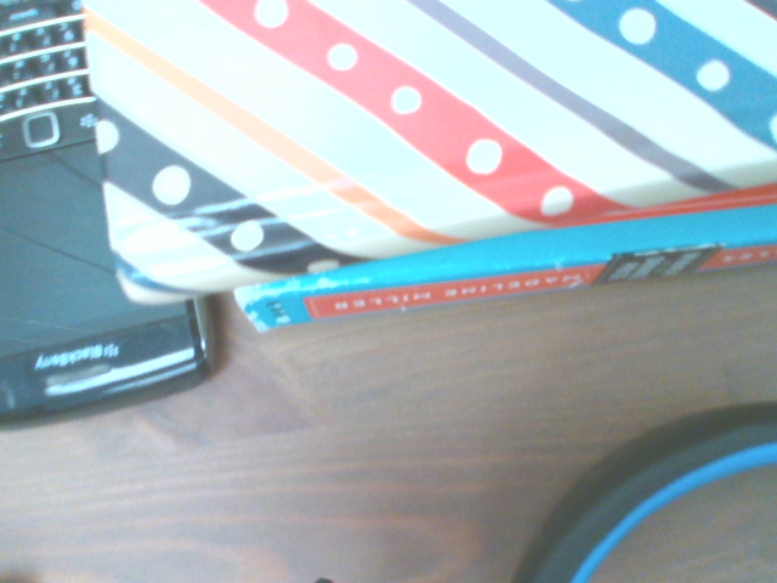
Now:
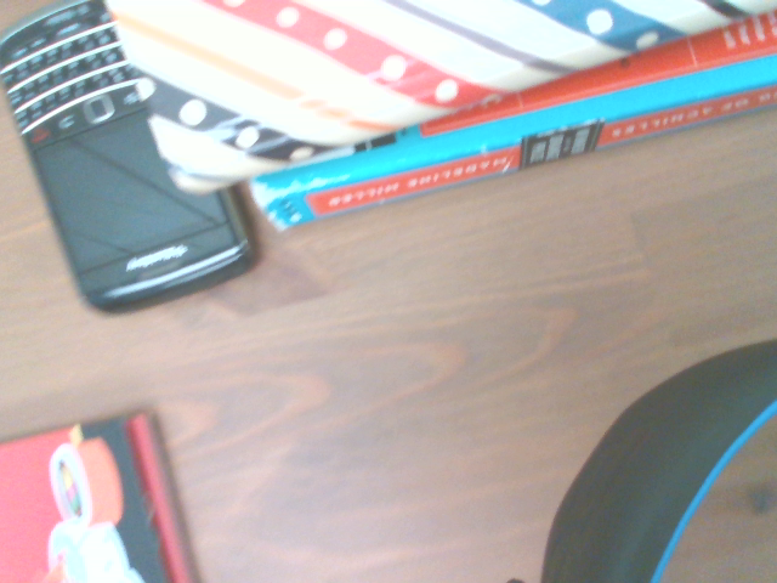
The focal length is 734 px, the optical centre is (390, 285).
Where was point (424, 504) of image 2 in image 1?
out of view
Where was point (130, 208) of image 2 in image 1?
[52, 281]
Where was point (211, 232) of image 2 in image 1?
[162, 326]
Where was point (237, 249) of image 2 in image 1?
[192, 353]
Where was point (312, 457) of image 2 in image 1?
out of view
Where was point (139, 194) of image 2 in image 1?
[66, 264]
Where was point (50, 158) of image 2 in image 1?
out of view
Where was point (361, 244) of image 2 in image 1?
[359, 351]
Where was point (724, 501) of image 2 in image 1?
out of view
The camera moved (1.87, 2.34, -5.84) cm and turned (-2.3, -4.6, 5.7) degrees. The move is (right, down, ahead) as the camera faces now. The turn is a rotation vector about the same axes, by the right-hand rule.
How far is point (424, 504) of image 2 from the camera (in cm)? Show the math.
In image 1: out of view, so can't triangulate
Estimated depth ≈ 24.6 cm
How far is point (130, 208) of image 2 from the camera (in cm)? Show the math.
In image 1: (52, 281)
Lens distortion: small
Corrected for the turn = (52, 281) rotated by (2.3, 4.6, -5.7) degrees = (121, 282)
Parallax in y = 282 - 208 = 74 px
Pixels from centre = 282 - 285 = -3 px
Depth = (focal length · move down - pixels from centre · move ahead) / parallax = (734 · 2.34 - (-3) · (-5.84)) / 74 = (1717.56 - 17.52) / 74 = 1700.04 / 74 = 23.0 cm
